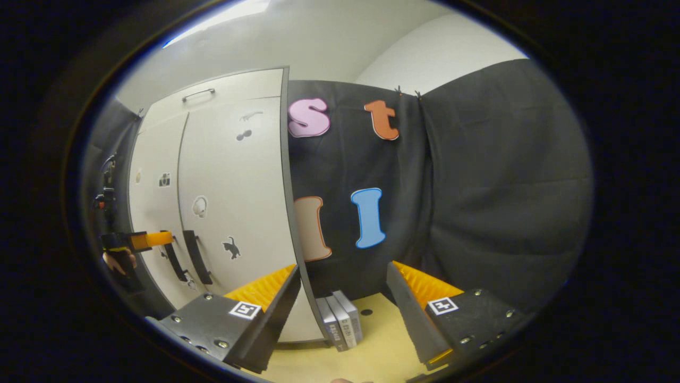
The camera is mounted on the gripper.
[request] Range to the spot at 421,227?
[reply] Roughly 853 millimeters
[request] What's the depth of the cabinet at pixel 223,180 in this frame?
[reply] Roughly 308 millimeters
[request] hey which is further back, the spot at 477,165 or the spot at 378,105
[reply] The spot at 378,105
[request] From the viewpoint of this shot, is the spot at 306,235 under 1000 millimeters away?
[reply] Yes
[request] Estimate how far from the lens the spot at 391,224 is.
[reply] Roughly 812 millimeters
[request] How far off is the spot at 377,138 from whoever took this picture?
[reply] Roughly 798 millimeters
